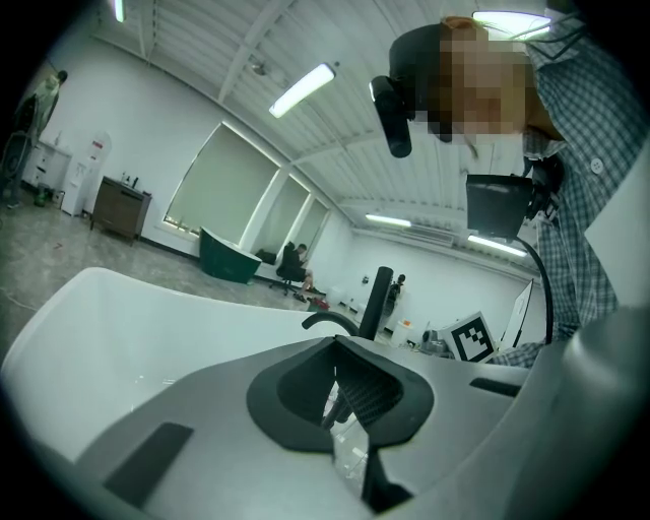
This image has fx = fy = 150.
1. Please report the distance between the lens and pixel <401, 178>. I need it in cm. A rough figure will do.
257
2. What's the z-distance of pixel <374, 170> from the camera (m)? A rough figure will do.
2.69
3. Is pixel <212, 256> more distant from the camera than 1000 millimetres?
yes
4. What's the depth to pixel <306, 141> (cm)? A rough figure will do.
259
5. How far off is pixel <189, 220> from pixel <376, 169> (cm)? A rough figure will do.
374
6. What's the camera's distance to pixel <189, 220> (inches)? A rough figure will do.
90
